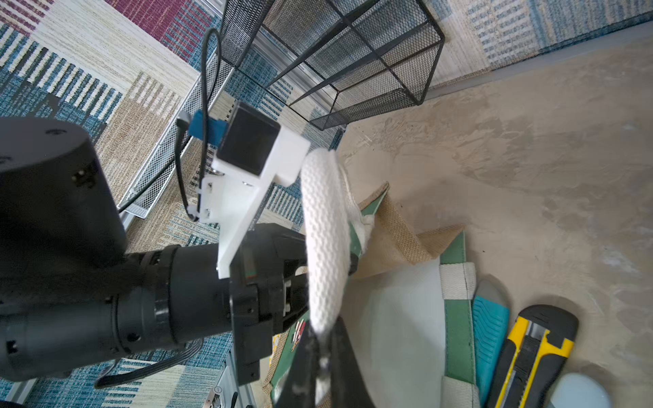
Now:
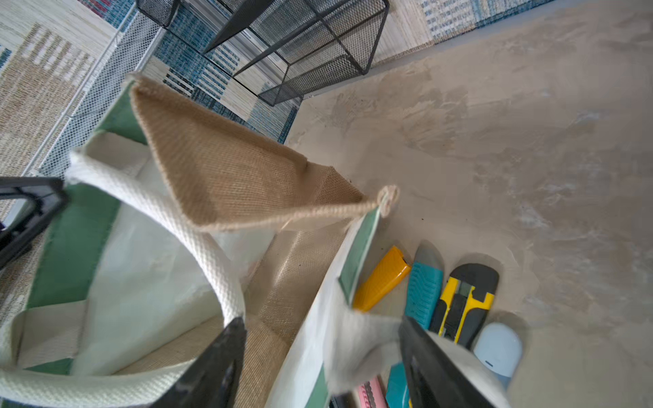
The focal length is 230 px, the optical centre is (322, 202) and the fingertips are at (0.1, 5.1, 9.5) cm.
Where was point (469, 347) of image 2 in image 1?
[544, 396]
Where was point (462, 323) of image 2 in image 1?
[535, 368]
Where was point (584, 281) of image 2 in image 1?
out of view
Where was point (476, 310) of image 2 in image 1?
[552, 356]
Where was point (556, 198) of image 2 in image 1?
[649, 242]
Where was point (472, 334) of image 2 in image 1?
[547, 381]
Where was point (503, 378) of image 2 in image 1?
out of view
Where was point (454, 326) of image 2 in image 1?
[526, 370]
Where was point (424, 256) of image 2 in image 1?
[487, 291]
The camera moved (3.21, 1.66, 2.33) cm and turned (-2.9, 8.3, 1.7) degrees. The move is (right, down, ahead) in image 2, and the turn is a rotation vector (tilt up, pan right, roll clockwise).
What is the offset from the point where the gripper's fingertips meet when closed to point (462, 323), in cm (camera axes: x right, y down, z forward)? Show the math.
In image 1: (535, 368)
Lens distortion: small
Corrected for the turn = (535, 368) rotated by (2.9, -8.3, -1.7) degrees = (479, 329)
Disparity in x = 479 - 462 = 17 px
Pixels from centre = 479 - 322 = 157 px
Depth = (focal length · move right - pixels from centre · move ahead) / disparity = (230 · 3.21 - 157 · 2.33) / 17 = (738.3 - 365.81) / 17 = 372.49 / 17 = 21.9 cm
Right of the camera ≈ 13.4 cm
Down from the camera ≈ 10.8 cm
Offset = (right, down, depth) - fingertips = (13.4, 10.8, 21.9) - (0.1, 5.1, 9.5) = (13.3, 5.7, 12.4) cm
Between the fingers? no
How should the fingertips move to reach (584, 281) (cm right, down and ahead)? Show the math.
In image 1: out of view, so can't triangulate
Estimated depth ≈ 18.2 cm
Right of the camera ≈ 20.8 cm
Down from the camera ≈ 5.9 cm
Offset = (right, down, depth) - fingertips = (20.8, 5.9, 18.2) - (0.1, 5.1, 9.5) = (20.7, 0.8, 8.7) cm
Between the fingers? no
